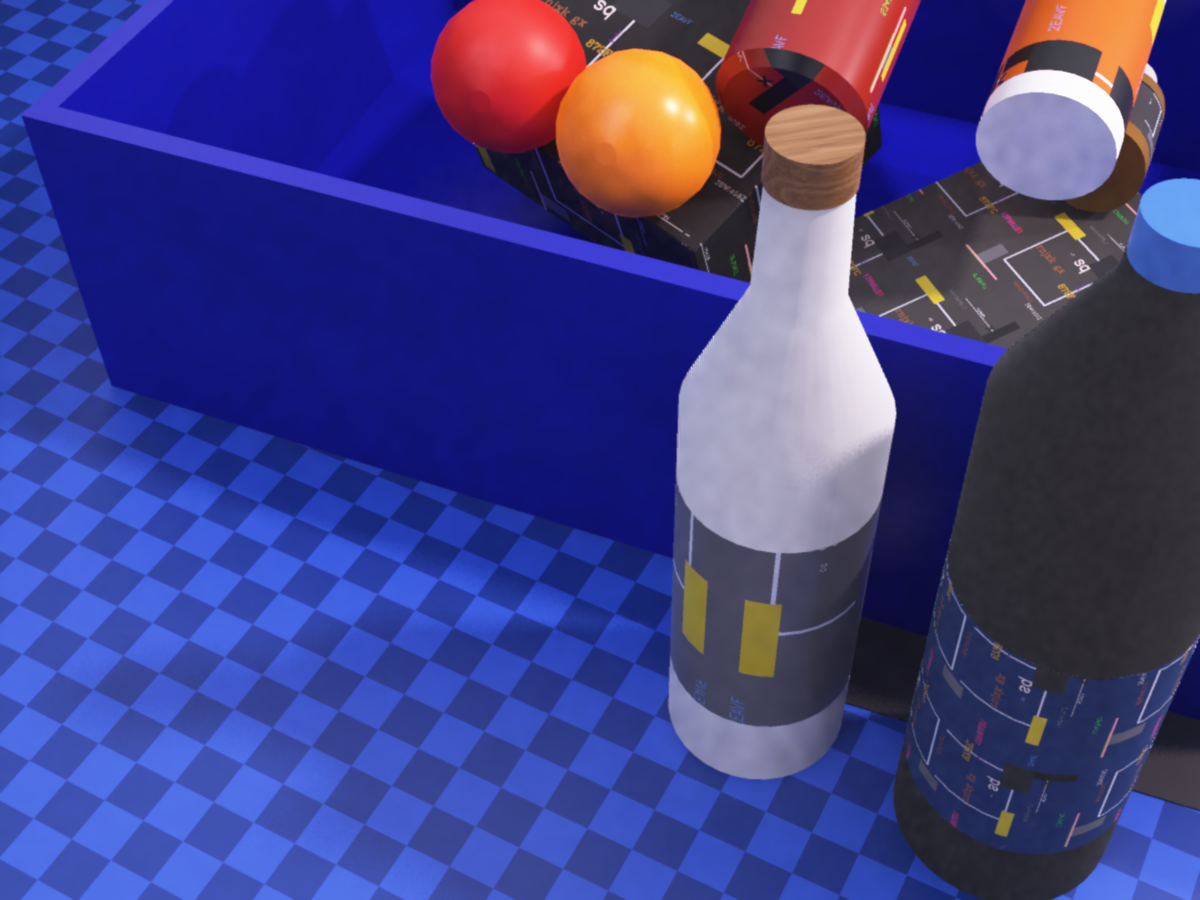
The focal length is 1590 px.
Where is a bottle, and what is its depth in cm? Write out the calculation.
Location: (780, 475)
Edge pixels: (678, 437), (890, 445)
Size in the image = sqrt((890 - 678)^2 + (445 - 437)^2) = 212 px
True size ≈ 7.3 cm
Distance = focal length * true size / size in the image = 1590 * 7.3 / 212 = 54.8 cm
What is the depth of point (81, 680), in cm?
71.0
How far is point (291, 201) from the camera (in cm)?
68.2
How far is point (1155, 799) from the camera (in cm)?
66.2
